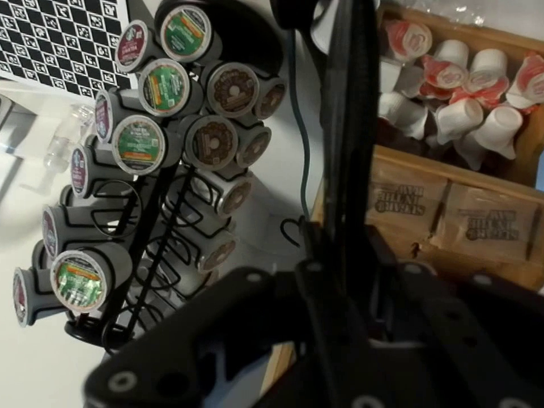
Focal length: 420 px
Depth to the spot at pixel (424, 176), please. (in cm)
32 cm

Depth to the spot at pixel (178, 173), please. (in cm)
40 cm

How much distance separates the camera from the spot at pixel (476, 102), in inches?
15 in

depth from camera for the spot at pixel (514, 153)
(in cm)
39 cm

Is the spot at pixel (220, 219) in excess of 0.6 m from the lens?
no

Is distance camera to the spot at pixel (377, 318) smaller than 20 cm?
yes

